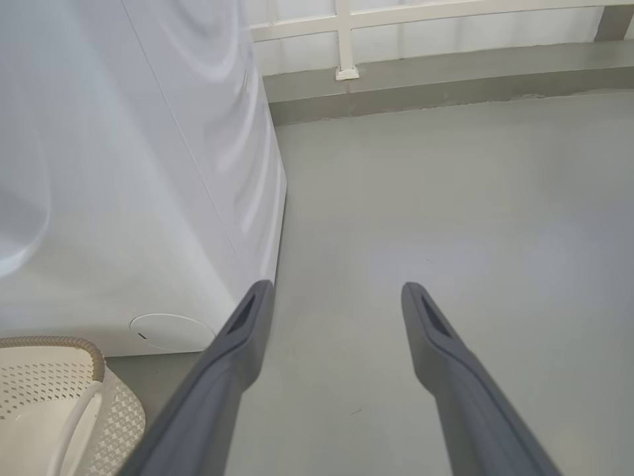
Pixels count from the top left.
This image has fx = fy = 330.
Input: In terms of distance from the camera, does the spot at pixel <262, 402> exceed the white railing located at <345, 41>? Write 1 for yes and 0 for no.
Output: 0
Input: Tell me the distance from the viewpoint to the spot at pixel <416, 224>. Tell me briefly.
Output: About 58.0 centimeters from the camera.
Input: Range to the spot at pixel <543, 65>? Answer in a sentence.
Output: The camera is 81.6 centimeters from the spot at pixel <543, 65>.
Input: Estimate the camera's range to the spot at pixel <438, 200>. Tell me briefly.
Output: Maybe 61.3 centimeters.
